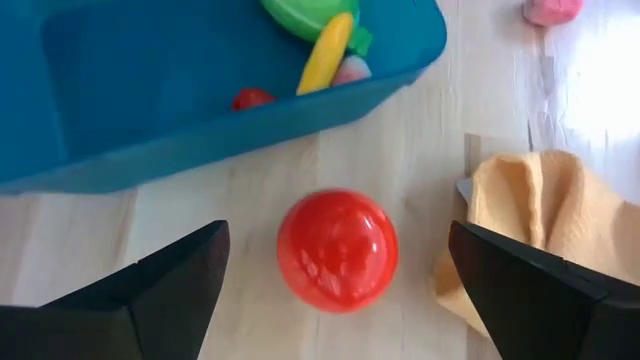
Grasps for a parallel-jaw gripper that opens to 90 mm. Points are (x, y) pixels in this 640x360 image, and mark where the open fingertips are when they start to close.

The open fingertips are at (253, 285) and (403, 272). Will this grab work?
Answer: Yes

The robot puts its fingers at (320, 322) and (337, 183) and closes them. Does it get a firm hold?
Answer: Yes

